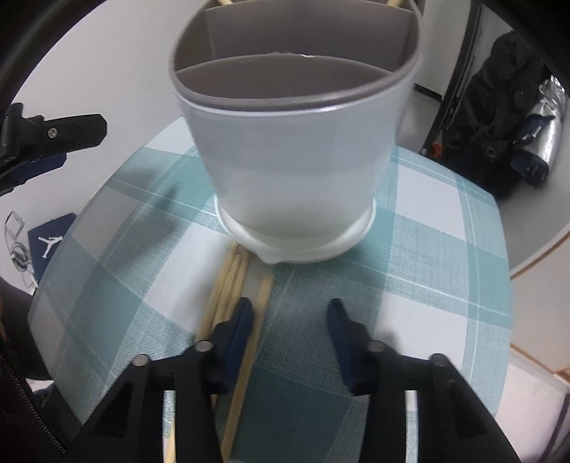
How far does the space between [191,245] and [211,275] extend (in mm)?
30

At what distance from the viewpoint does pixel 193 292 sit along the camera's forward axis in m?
0.129

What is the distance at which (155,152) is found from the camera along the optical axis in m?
0.205

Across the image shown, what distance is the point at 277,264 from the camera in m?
0.140

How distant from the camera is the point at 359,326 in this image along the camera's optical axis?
0.305 feet

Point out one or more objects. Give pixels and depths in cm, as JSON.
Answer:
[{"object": "holder", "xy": [295, 160], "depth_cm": 6.9}]

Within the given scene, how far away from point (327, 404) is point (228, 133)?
134 mm

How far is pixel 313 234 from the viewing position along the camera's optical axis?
114 mm

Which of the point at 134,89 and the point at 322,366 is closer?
the point at 322,366

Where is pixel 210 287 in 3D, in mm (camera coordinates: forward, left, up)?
(131, 51, -26)

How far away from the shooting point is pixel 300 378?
0.105 meters

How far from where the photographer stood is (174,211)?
16.1 centimetres

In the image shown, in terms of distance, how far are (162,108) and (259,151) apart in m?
0.313

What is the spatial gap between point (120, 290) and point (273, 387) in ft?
0.419

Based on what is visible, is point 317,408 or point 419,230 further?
point 419,230

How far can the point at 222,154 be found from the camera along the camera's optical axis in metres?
0.074

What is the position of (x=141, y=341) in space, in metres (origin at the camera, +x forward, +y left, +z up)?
(0.109, 0.097, -0.061)

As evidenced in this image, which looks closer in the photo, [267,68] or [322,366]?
[267,68]
